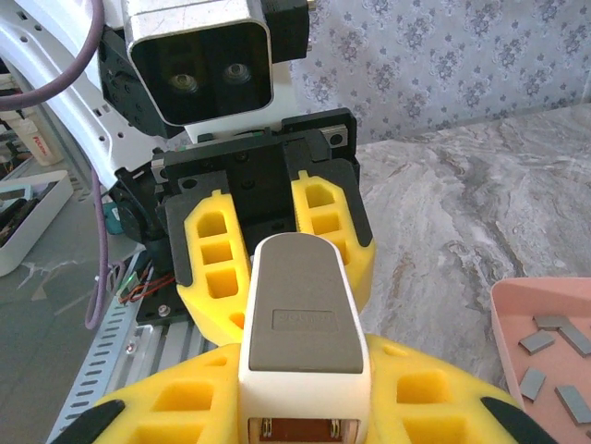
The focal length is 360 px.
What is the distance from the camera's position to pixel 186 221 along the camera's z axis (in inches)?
5.43

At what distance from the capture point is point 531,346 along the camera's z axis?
0.30 m

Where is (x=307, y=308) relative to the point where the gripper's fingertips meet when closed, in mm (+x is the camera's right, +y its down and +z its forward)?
(1, -16, -10)

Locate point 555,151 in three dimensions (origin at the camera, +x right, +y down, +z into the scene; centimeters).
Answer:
(39.2, -10.8, 54.1)

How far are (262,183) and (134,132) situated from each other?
27.5cm

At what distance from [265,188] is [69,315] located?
0.41m

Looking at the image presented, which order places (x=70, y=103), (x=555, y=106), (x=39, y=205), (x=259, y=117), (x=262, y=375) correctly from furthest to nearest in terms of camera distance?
(x=555, y=106) → (x=39, y=205) → (x=70, y=103) → (x=259, y=117) → (x=262, y=375)

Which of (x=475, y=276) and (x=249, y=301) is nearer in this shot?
(x=249, y=301)

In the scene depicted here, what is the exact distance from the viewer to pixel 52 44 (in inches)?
13.52

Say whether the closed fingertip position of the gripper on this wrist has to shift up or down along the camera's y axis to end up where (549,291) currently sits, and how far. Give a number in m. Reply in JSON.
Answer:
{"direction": "down", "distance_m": 0.025}

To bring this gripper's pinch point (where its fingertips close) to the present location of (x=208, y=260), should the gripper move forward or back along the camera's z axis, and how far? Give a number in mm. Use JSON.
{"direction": "forward", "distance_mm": 43}

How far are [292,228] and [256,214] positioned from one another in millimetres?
21

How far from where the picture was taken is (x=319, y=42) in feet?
2.04

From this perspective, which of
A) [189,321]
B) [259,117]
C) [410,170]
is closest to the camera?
[259,117]

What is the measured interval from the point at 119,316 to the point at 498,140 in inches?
24.65

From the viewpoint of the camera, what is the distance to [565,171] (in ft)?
1.63

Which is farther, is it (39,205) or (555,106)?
(555,106)

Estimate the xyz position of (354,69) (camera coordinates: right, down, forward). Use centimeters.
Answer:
(10.4, -27.7, 65.3)

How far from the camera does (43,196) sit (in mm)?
664

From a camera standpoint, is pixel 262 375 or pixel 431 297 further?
pixel 431 297

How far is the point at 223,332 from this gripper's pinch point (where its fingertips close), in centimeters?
3.9

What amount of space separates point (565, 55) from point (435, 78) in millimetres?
242

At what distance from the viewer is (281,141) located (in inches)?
6.16

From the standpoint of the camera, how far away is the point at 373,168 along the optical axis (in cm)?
59.9

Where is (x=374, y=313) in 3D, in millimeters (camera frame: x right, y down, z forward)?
(79, 93, 368)

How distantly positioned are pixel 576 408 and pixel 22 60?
1.828 ft

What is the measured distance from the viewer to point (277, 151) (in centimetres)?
15.8
